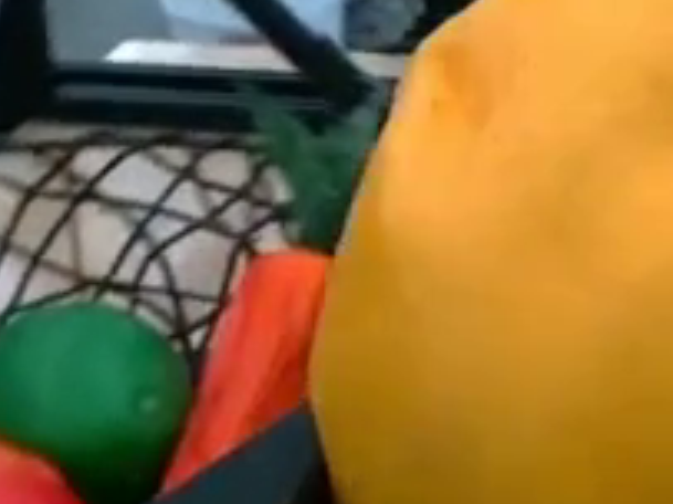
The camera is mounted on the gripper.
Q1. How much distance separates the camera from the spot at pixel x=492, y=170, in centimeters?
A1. 7.8 cm

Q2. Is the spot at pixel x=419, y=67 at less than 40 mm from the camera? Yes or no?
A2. no

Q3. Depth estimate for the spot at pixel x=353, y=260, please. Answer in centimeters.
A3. 8.9 cm

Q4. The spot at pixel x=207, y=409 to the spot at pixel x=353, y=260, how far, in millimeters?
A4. 251 mm

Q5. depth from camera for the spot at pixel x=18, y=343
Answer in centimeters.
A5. 34.8 cm

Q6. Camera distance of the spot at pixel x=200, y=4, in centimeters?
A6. 230.1 cm

